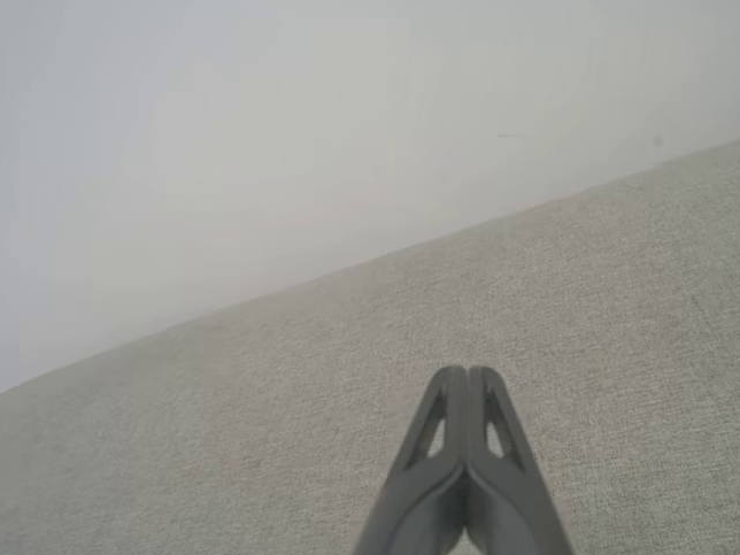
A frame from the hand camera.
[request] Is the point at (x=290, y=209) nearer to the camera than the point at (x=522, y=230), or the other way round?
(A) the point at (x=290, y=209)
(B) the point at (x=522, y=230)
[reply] (B) the point at (x=522, y=230)
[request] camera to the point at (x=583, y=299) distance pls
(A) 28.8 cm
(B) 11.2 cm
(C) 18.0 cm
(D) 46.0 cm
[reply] (A) 28.8 cm
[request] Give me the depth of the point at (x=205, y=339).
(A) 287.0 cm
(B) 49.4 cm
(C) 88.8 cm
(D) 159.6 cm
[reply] (B) 49.4 cm
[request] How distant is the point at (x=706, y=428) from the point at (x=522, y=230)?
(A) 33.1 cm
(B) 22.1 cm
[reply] (B) 22.1 cm
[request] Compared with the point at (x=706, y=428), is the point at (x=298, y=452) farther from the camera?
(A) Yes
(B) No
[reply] (A) Yes
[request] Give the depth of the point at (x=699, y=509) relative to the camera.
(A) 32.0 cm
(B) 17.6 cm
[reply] (B) 17.6 cm
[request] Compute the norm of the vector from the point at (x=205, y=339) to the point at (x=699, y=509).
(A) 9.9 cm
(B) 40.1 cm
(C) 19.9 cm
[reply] (B) 40.1 cm
